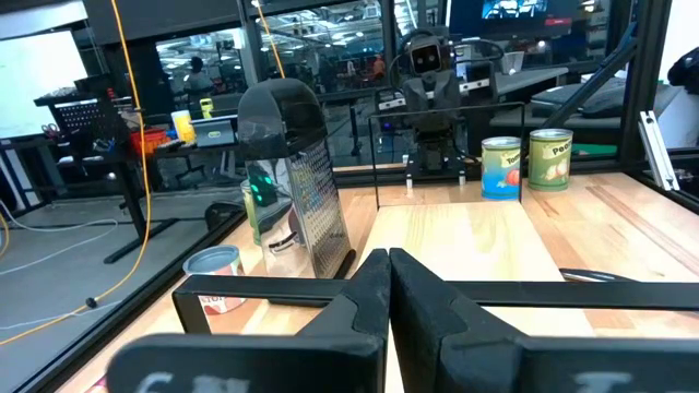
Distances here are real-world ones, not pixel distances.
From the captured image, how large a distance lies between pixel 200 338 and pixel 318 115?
40.8cm

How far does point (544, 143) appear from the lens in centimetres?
60.6

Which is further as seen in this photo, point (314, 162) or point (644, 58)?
point (644, 58)

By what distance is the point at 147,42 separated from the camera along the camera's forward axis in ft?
11.367

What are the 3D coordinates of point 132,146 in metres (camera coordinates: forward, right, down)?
(2.216, -1.388, -0.337)

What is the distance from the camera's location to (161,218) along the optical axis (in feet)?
11.177

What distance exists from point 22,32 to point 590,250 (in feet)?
15.215

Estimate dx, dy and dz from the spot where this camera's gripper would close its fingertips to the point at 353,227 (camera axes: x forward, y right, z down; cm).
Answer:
(48.0, -0.9, 2.7)

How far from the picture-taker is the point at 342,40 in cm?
359.3

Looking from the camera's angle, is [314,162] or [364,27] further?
[364,27]

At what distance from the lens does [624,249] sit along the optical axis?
1.402 feet

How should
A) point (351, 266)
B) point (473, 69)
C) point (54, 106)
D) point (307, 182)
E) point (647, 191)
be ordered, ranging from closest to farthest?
point (307, 182) < point (351, 266) < point (473, 69) < point (647, 191) < point (54, 106)

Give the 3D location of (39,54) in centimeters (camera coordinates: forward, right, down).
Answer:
(321.3, -286.8, -134.1)

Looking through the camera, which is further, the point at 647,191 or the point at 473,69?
the point at 647,191

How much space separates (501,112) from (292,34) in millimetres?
3203

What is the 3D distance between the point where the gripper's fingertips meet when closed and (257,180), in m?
0.281

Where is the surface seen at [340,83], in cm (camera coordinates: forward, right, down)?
(373.0, -13.0, -123.2)

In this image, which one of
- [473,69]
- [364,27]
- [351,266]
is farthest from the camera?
[364,27]

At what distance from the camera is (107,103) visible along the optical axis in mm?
2024

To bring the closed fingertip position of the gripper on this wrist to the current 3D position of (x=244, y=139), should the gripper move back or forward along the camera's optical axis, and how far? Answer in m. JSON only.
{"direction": "forward", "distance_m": 0.243}

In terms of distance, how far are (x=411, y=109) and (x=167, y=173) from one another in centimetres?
400.3

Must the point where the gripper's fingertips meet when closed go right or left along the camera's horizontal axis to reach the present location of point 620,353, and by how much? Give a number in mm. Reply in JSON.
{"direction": "right", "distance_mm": 17}

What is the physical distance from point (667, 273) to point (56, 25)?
441.6 cm

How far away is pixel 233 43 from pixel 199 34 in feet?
1.104

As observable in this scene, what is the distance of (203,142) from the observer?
2121mm

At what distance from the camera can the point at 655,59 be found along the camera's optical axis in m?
0.601

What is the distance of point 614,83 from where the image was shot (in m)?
0.791
